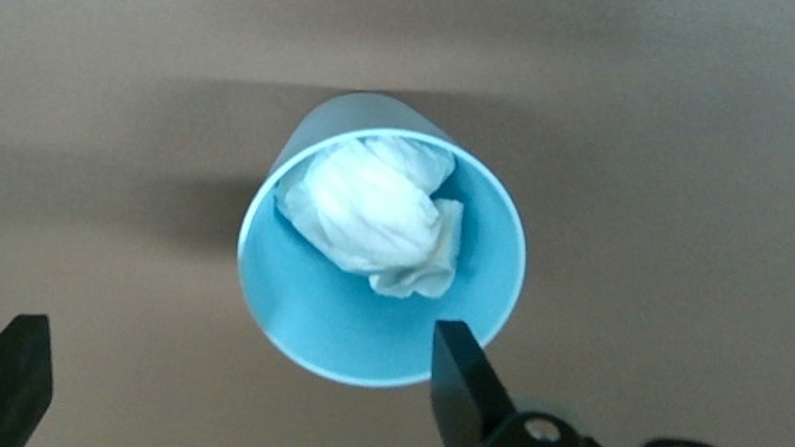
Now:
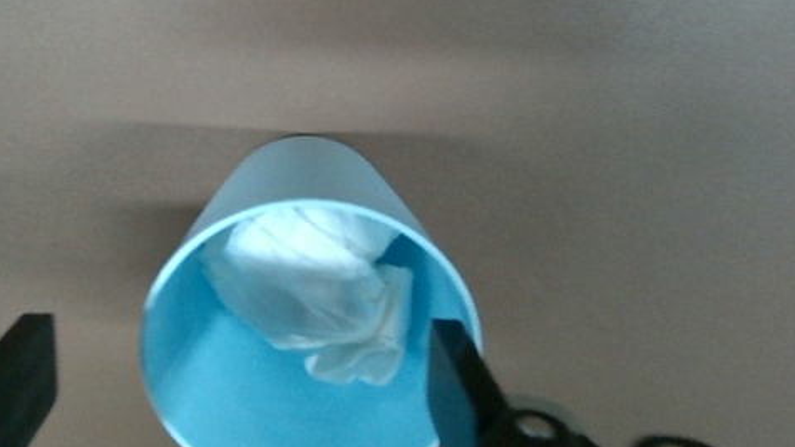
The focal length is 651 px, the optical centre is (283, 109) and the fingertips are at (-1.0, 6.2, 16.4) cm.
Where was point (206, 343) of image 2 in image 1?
[285, 265]
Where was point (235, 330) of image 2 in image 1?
[308, 255]
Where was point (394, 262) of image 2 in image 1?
[447, 196]
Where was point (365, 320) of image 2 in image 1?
[422, 245]
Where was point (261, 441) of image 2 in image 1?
[333, 343]
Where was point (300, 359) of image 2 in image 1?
[365, 278]
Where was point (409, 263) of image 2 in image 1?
[460, 197]
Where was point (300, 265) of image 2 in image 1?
[367, 196]
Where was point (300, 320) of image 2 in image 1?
[365, 246]
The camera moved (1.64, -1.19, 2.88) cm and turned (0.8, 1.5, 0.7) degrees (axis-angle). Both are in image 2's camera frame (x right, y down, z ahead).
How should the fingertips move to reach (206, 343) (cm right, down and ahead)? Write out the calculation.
In image 1: (285, 265)
Lens distortion: small
Corrected for the turn = (285, 265) rotated by (-0.8, -1.5, -0.7) degrees = (270, 275)
Shift in y = 275 − 343 = -68 px
Pixels from centre = 275 − 109 = 166 px
Depth = (focal length × move down − pixels from centre × move ahead) ÷ shift = (651 × (-1.19) − 166 × 2.88) ÷ (-68) = (-774.69 − 478.08) ÷ (-68) = -1252.77 ÷ (-68) = 18.4 cm
Right of the camera = (x − centre x) × depth ÷ focal length = (206 − 283) × 18.4 ÷ 651 = -2.2 cm
Down from the camera = (y − centre y) × depth ÷ focal length = (343 − 109) × 18.4 ÷ 651 = 6.6 cm
Offset = (right, down, depth) − fingertips = (-2.2, 6.6, 18.4) − (-1.0, 6.2, 16.4) = (-1.2, 0.4, 2.0) cm
Would the fingertips close on that exact spot? no
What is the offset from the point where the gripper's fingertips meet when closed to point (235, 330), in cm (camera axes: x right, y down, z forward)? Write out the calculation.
In image 1: (308, 255)
Lens distortion: small
Corrected for the turn = (308, 255) rotated by (-0.8, -1.5, -0.7) degrees = (293, 264)
Shift in y = 264 − 330 = -66 px
Pixels from centre = 264 − 109 = 155 px
Depth = (focal length × move down − pixels from centre × move ahead) ÷ shift = (651 × (-1.19) − 155 × 2.88) ÷ (-66) = (-774.69 − 446.4) ÷ (-66) = -1221.09 ÷ (-66) = 18.5 cm
Right of the camera = (x − centre x) × depth ÷ focal length = (235 − 283) × 18.5 ÷ 651 = -1.4 cm
Down from the camera = (y − centre y) × depth ÷ focal length = (330 − 109) × 18.5 ÷ 651 = 6.3 cm
Offset = (right, down, depth) − fingertips = (-1.4, 6.3, 18.5) − (-1.0, 6.2, 16.4) = (-0.4, 0.1, 2.1) cm
Would the fingertips close on that exact spot? no
